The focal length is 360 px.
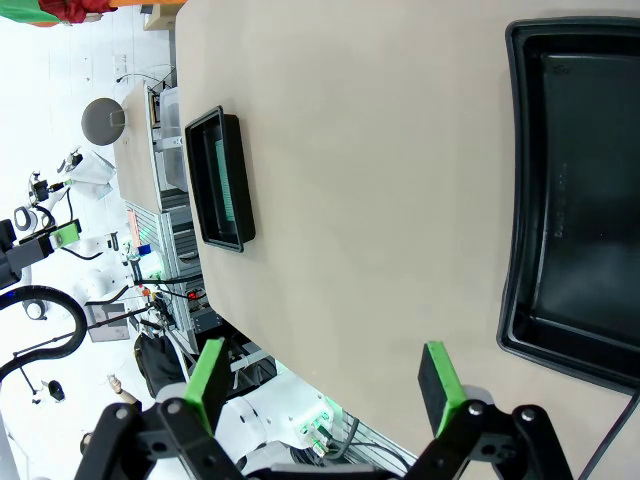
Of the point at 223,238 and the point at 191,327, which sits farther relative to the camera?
the point at 191,327

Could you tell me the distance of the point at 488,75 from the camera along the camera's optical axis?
0.618 feet

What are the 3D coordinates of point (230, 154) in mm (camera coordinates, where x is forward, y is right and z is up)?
(426, -111, 118)

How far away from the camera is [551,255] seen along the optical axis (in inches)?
7.31

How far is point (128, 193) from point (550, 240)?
2.170 metres

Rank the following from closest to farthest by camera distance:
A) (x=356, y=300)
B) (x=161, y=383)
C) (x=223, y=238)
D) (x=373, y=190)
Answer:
(x=373, y=190) < (x=356, y=300) < (x=223, y=238) < (x=161, y=383)

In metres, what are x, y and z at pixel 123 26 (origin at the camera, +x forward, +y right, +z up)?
(2.337, -1.699, 1.930)

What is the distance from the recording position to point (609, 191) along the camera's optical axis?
149 millimetres

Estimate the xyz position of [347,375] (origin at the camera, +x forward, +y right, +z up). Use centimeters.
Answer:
(39.0, 3.2, -14.4)

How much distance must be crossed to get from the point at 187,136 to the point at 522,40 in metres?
0.481

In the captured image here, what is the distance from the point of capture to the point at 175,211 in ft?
5.002

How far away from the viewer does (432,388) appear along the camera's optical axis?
11.4 centimetres

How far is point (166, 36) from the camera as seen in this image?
2.610m

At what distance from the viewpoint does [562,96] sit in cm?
15.5

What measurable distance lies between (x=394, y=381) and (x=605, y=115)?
0.291 metres

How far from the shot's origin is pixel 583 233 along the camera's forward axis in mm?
167

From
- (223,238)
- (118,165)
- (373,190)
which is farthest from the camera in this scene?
(118,165)

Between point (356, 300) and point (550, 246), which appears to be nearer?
point (550, 246)

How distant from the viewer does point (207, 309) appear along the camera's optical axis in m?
1.773

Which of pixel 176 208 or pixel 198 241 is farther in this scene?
pixel 176 208

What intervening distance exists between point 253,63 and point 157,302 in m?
1.612

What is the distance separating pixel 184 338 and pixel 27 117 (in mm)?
2203

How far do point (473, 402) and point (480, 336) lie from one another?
0.168 meters
